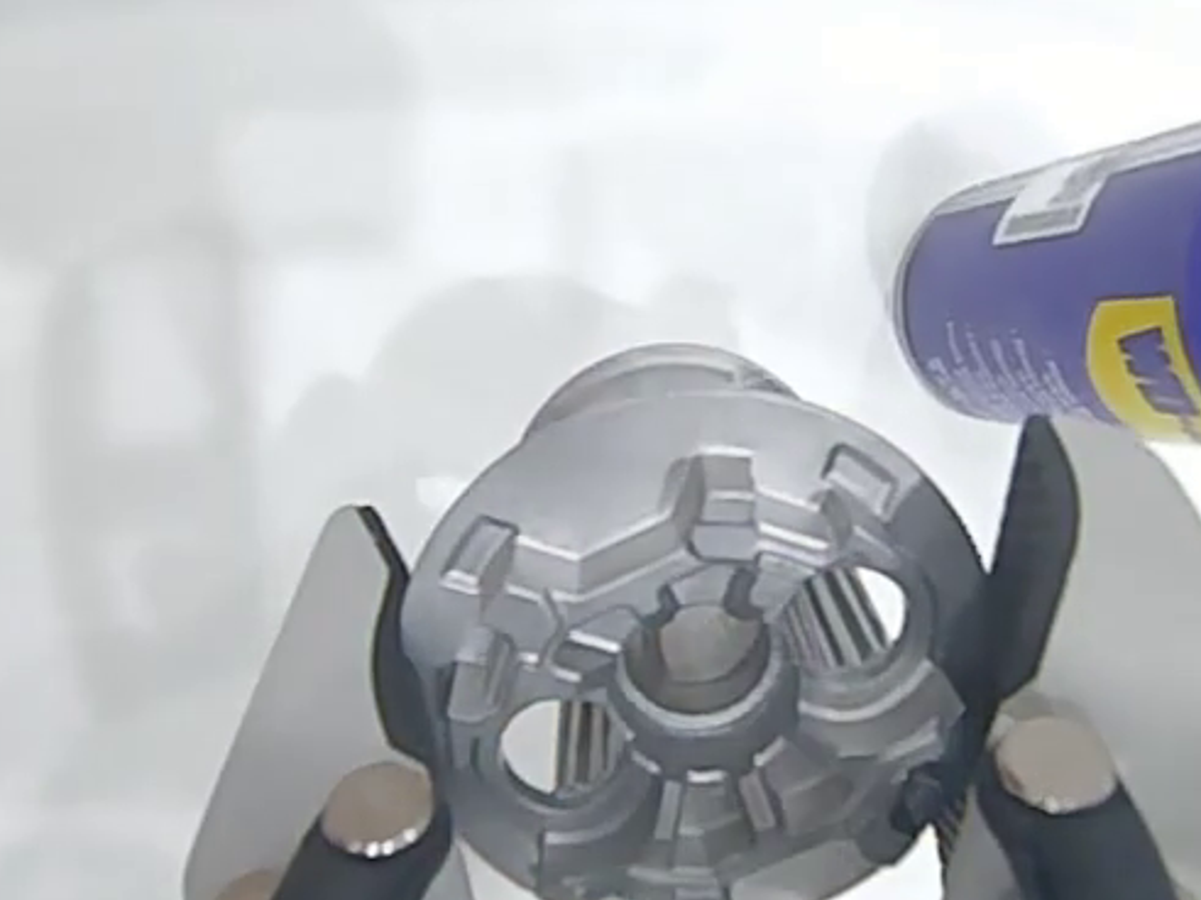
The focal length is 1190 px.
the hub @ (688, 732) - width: 5.2 centimetres
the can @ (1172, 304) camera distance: 13.9 centimetres
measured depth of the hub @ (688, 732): 10.6 centimetres
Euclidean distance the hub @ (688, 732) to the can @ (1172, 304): 7.8 centimetres
